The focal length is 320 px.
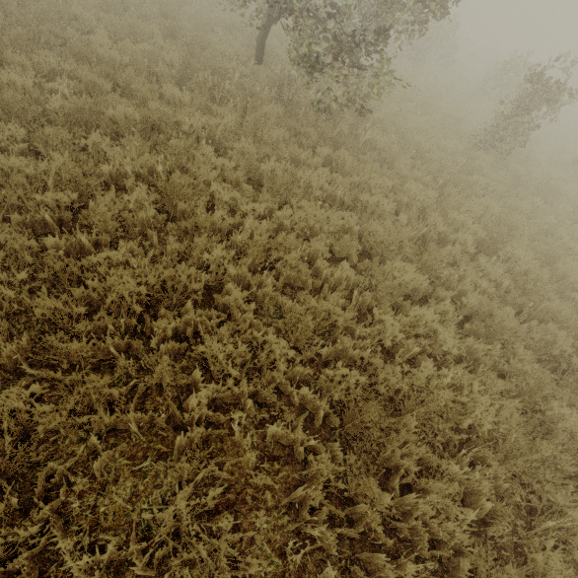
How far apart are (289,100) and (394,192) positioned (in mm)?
3783

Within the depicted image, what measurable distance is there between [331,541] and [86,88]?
8.40 meters

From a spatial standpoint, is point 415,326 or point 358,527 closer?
point 358,527

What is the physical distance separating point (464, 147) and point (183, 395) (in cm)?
1092

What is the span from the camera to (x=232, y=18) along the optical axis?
1238cm

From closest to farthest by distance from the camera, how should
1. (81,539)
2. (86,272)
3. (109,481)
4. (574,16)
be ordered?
(81,539), (109,481), (86,272), (574,16)

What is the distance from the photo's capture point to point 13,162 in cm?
408

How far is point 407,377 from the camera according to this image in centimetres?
403

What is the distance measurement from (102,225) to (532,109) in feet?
42.9

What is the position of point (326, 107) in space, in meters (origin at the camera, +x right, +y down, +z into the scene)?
(0.98, -4.72, 8.10)

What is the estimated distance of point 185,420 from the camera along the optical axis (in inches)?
115

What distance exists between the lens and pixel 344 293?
4562 millimetres

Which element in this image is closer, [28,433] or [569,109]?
[28,433]

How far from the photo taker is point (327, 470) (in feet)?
9.02

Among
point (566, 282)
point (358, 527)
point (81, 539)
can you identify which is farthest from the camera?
point (566, 282)

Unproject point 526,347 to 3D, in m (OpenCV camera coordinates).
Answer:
(3.97, 0.98, 5.28)

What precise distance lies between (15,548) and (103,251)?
115 inches

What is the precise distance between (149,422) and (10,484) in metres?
1.02

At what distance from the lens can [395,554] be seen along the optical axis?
9.49 feet

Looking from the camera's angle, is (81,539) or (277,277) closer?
(81,539)

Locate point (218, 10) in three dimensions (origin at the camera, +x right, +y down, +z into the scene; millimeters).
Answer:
(-3055, -12084, 13495)

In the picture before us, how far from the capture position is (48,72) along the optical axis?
246 inches

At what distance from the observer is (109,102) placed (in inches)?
219
